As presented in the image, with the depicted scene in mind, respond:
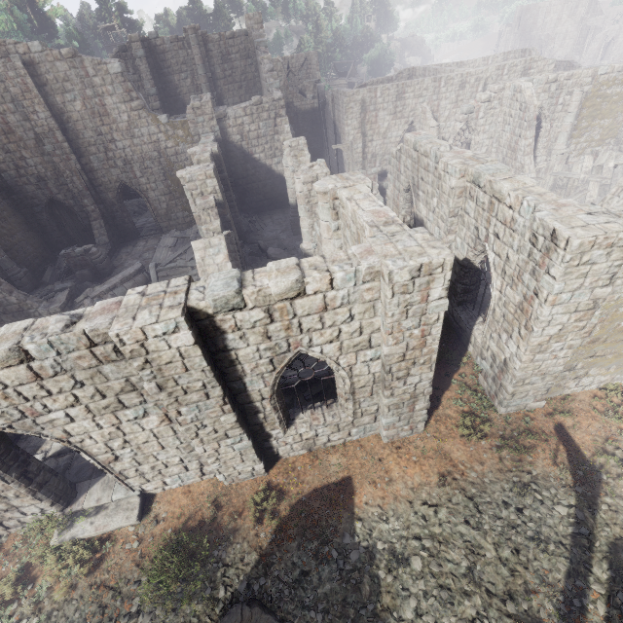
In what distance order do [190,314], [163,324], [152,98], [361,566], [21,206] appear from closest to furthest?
[163,324] < [190,314] < [361,566] < [21,206] < [152,98]

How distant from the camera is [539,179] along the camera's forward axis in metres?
20.5

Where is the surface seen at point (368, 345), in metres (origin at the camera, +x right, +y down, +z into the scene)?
(1.33, 0.78, 7.26)

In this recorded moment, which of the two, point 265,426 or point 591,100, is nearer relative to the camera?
point 265,426

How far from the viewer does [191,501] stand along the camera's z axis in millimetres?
9164

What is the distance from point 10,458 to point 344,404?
332 inches

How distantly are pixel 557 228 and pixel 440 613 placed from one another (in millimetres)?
8394

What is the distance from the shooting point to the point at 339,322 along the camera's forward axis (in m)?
6.64

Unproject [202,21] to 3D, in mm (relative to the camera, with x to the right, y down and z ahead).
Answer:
(-27657, -73794, 79375)

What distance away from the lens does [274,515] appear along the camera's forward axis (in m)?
8.52

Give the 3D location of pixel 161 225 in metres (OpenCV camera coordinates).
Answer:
(-11.63, -6.66, 24.08)

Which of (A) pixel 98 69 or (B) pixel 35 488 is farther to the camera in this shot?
(A) pixel 98 69

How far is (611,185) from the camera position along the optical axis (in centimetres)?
1777

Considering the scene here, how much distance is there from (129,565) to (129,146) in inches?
896

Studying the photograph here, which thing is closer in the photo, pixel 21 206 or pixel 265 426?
pixel 265 426

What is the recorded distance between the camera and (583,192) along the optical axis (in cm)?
1814

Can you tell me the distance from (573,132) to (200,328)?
31216 mm

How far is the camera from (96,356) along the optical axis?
5.99 meters

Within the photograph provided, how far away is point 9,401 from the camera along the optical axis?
6.23 metres

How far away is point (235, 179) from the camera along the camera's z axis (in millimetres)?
23156

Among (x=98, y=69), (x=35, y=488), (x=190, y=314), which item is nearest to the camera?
(x=190, y=314)

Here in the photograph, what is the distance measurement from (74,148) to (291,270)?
74.7 feet

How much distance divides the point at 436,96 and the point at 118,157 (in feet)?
78.2
